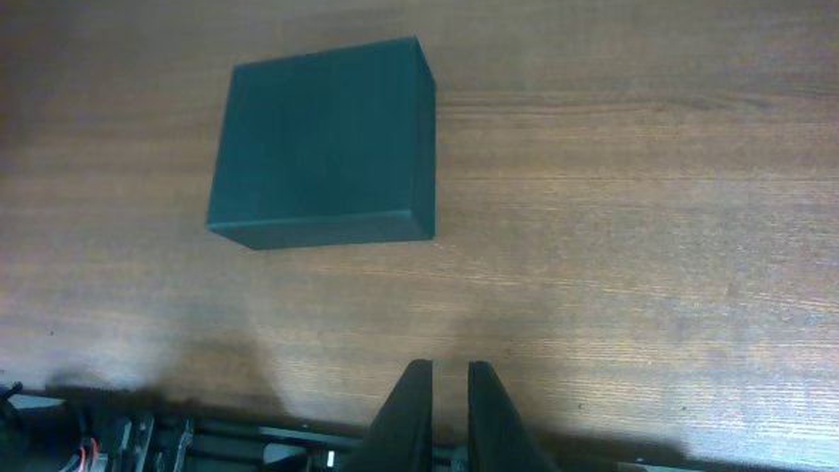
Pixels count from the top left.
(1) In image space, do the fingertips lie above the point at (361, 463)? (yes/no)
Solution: yes
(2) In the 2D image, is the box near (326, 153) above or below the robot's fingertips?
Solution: above
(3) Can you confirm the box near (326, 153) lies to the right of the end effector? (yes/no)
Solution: no
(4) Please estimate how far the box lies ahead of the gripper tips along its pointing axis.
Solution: 33.9 cm
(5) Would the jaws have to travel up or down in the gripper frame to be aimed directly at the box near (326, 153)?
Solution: down
